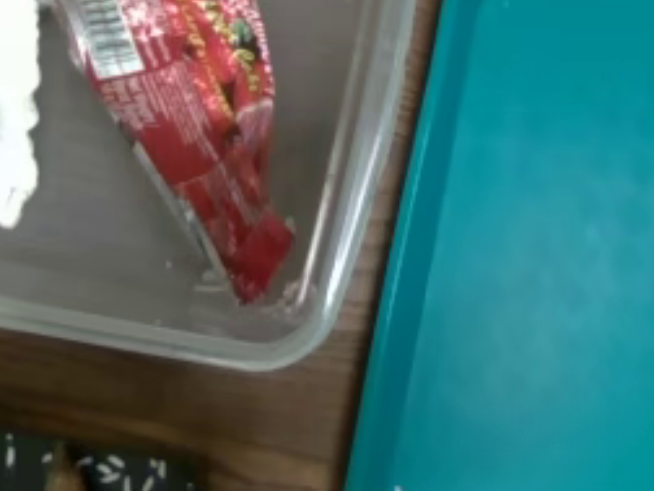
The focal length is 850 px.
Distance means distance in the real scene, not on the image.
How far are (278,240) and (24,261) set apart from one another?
10.5 centimetres

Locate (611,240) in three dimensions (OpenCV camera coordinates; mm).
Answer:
(108, -2, 313)

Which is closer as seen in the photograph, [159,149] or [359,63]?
[159,149]

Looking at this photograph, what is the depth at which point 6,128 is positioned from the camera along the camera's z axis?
0.969ft

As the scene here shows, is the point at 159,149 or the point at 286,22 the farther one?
the point at 286,22

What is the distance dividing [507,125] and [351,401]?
0.389 feet

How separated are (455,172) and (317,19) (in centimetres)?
7.8

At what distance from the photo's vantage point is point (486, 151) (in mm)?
316

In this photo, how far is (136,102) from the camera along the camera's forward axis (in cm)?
29.5

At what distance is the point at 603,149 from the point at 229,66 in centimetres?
14.4

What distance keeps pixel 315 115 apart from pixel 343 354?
89 mm

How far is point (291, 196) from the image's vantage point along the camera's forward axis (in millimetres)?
313

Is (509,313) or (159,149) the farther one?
(509,313)

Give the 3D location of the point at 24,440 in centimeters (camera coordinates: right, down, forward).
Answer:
(-10.6, 6.8, 31.1)

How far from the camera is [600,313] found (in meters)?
0.312

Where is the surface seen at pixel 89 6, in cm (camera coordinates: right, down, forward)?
(-8.1, -8.3, 29.5)

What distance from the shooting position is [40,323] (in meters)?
0.215

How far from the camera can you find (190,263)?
309mm

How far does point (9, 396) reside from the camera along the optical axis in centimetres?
31.6

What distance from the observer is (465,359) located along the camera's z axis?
311 mm

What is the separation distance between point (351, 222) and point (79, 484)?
155 millimetres
